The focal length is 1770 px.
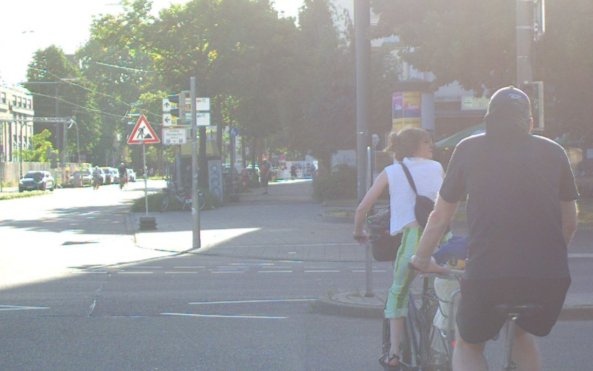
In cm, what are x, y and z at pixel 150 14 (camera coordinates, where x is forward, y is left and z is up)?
(6956, 574, 666)

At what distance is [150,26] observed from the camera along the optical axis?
70.6 metres

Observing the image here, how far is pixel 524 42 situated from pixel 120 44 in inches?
1404

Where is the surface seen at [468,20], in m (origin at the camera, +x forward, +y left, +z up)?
(37.66, -3.67, 3.49)

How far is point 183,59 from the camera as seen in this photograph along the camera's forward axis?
7263cm

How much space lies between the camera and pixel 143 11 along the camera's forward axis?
69592mm

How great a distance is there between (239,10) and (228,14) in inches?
40.3

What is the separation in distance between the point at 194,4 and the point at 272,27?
3.27 m

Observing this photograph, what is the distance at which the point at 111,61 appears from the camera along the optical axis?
238ft

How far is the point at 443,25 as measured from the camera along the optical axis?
37794mm

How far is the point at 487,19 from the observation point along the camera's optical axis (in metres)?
37.8

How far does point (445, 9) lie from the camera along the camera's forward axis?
37657 mm

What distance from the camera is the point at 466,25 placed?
37.6 m

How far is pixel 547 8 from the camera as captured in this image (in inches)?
1449

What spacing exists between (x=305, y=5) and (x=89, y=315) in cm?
5993

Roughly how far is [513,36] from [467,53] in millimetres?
1124

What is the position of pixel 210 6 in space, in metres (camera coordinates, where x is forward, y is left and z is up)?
(70.90, 3.43, 7.09)

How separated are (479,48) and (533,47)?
1142 mm
